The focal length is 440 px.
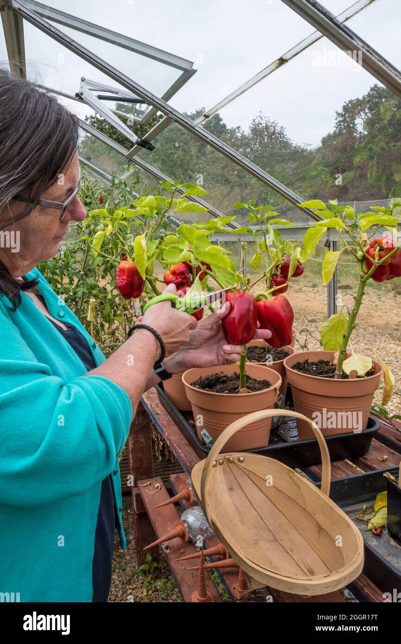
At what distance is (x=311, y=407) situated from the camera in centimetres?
106

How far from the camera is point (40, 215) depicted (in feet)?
2.21

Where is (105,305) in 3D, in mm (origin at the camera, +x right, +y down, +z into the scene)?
(-492, -87, 2252)

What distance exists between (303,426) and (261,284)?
9.78 feet

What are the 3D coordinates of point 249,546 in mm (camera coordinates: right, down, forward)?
(86, 392, 763)

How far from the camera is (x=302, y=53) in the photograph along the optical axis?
182 cm

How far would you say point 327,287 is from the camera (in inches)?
119

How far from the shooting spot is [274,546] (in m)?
0.77

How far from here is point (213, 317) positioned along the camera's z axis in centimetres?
96

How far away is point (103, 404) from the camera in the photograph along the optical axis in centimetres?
60

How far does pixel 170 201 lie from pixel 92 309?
64 cm

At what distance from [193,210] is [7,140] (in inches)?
18.3

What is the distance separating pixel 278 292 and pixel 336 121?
1.17 metres

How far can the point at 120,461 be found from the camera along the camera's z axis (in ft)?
7.63

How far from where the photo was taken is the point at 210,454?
68 centimetres

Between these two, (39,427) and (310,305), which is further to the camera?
(310,305)

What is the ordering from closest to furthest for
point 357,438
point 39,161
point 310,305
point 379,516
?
1. point 39,161
2. point 379,516
3. point 357,438
4. point 310,305

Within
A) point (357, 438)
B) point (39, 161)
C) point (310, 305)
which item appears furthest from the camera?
point (310, 305)

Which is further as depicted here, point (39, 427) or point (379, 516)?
point (379, 516)

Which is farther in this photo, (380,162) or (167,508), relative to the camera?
(380,162)

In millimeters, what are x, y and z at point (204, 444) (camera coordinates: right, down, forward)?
(10, 289, 1026)

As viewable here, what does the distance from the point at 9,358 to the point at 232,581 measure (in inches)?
25.6

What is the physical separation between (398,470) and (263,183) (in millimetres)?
2044
